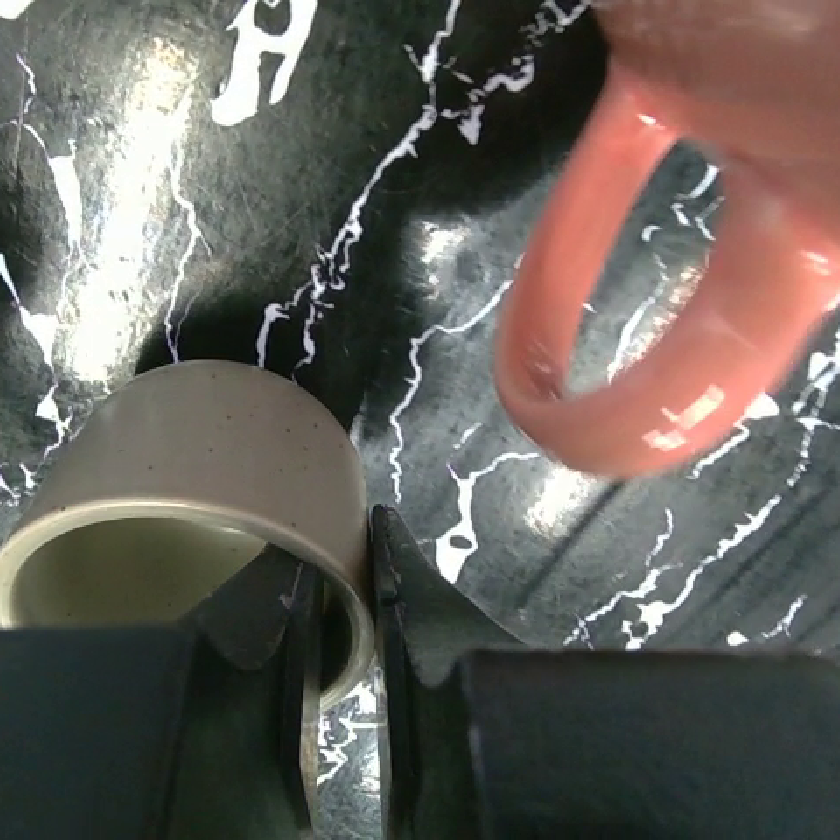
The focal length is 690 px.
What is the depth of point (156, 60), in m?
0.126
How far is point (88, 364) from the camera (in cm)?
15.5
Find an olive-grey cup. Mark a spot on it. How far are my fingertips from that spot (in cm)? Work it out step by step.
Where the fingertips would meet: pixel (352, 515), depth ~ 14.9 cm
Olive-grey cup: pixel (203, 475), depth ~ 10.2 cm
Forward = object depth - fingertip depth = 10.2 - 14.9 = -4.7 cm
Right of the fingertips ~ -2.2 cm
Down from the fingertips ~ -1.2 cm
Straight-line distance = sqrt(forward**2 + right**2 + down**2) = sqrt((-4.7)**2 + (-2.2)**2 + (-1.2)**2) = 5.3 cm
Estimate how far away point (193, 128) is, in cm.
13.2
